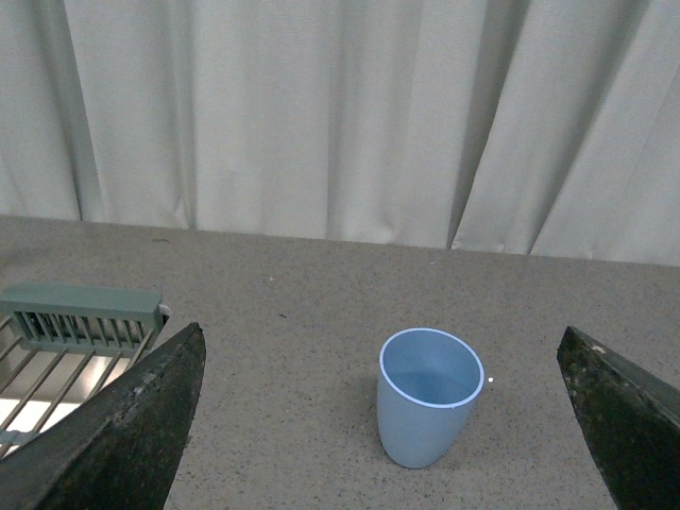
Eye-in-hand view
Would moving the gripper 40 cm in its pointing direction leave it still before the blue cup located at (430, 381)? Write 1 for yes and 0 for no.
0
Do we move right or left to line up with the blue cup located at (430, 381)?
Right for the blue cup located at (430, 381).
